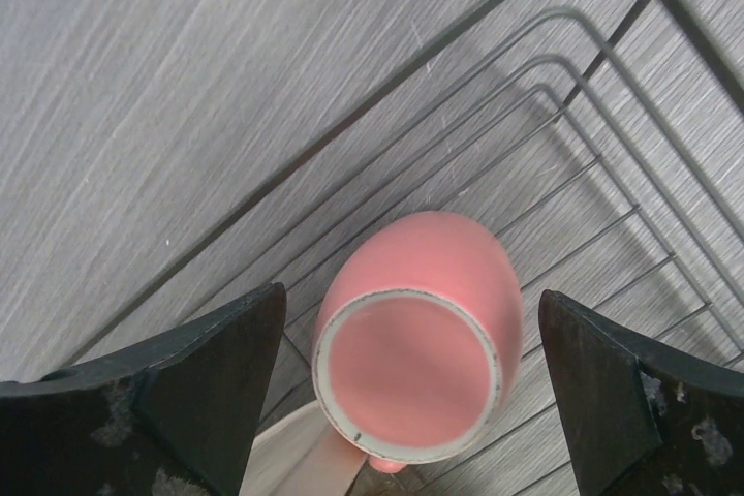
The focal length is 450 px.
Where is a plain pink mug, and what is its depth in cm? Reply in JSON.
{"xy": [416, 350], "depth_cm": 13.0}
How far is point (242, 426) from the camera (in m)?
0.117
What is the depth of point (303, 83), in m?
0.253
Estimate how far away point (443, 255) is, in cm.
14.2
